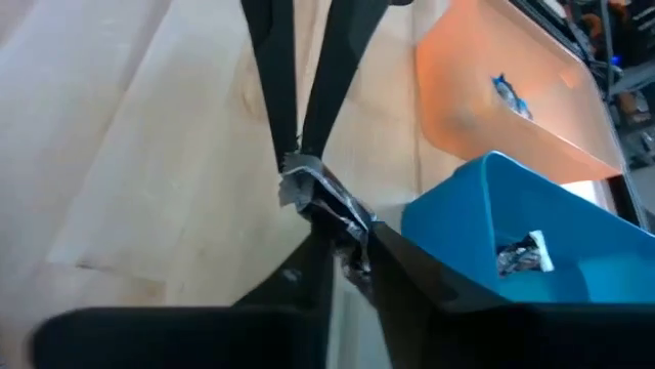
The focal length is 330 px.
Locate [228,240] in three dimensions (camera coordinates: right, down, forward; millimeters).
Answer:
(-46, 27, 158)

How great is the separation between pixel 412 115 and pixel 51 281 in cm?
24.2

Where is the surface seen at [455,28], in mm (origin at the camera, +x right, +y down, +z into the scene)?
(100, -118, 254)

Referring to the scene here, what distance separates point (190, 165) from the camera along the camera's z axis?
0.161m

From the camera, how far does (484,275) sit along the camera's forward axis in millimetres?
150

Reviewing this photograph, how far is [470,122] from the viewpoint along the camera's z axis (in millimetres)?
235

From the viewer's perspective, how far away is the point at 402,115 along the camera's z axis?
0.261m

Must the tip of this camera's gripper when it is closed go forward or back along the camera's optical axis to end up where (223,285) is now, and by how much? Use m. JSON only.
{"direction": "forward", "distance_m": 0.040}

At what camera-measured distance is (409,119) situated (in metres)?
0.264

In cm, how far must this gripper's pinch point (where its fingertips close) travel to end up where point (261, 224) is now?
7.4

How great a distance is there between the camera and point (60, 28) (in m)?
0.151

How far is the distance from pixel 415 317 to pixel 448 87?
0.706ft

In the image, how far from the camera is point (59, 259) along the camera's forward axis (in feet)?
0.403

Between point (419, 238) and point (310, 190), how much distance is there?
0.425 feet

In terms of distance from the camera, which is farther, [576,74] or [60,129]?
[576,74]

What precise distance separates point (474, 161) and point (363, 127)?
0.081 meters

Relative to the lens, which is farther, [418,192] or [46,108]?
[418,192]

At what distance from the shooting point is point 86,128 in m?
0.142

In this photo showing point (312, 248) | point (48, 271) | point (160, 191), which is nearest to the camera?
point (312, 248)

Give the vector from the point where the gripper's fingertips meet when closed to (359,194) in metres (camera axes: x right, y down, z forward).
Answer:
(0.011, -0.011, 0.101)

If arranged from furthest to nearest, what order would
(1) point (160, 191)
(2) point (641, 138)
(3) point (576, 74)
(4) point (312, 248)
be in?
(2) point (641, 138)
(3) point (576, 74)
(1) point (160, 191)
(4) point (312, 248)

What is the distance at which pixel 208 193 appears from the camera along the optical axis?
160 mm

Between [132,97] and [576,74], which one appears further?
[576,74]

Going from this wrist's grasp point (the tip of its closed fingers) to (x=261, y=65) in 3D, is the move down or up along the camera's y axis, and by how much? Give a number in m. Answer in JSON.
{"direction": "up", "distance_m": 0.050}

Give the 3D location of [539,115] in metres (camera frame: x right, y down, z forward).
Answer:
(0.234, -0.073, 0.362)

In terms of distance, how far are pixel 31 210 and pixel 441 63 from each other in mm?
265

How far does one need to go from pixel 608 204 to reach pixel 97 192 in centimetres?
53.4
